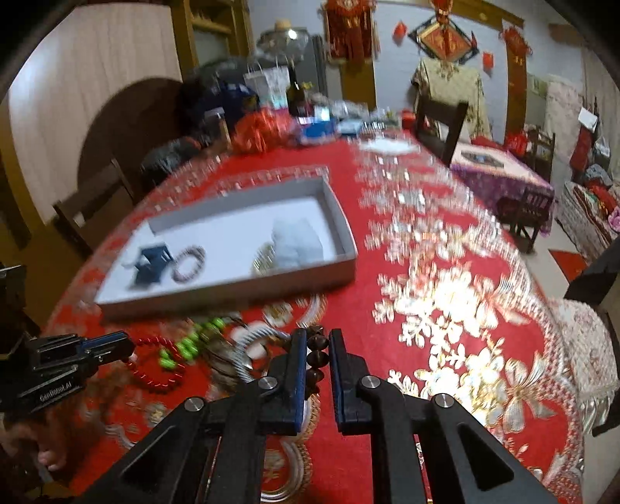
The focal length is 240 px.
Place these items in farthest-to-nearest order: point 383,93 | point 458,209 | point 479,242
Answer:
point 383,93
point 458,209
point 479,242

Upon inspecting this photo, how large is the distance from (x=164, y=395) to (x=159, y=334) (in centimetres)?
7.5

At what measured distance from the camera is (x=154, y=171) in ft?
2.472

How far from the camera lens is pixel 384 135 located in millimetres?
700

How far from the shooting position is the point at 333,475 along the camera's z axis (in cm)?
11.8

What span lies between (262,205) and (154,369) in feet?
0.976

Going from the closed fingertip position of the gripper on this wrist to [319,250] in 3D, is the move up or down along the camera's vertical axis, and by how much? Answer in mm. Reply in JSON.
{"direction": "up", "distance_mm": 61}

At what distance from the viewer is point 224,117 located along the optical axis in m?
0.696

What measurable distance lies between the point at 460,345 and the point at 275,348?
161 mm

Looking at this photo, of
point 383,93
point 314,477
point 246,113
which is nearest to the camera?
point 314,477

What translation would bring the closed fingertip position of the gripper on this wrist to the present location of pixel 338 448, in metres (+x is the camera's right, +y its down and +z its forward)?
(0.017, 0.082, 0.003)

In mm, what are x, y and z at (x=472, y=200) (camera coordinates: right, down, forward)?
(289, -134, 343)

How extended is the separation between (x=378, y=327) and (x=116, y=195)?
1119 millimetres

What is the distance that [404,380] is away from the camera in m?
0.162

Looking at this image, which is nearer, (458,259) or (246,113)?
(458,259)

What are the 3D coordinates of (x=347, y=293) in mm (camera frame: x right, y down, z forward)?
(35, 18, 231)

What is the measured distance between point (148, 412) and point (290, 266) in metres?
0.198

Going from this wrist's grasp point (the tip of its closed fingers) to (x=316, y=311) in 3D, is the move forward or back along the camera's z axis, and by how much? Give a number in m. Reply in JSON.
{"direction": "forward", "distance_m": 0.092}

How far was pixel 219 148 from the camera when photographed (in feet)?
2.575

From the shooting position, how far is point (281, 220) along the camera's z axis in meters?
0.343

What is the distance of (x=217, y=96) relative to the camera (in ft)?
2.218

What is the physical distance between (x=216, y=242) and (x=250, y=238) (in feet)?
0.173

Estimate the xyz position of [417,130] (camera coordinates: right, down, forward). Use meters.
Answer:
(0.442, -0.605, 0.789)

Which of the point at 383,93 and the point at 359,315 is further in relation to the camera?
the point at 383,93

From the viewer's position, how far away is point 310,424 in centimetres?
14.8

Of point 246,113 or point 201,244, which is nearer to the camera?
point 201,244

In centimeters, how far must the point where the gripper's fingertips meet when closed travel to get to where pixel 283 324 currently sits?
9.1
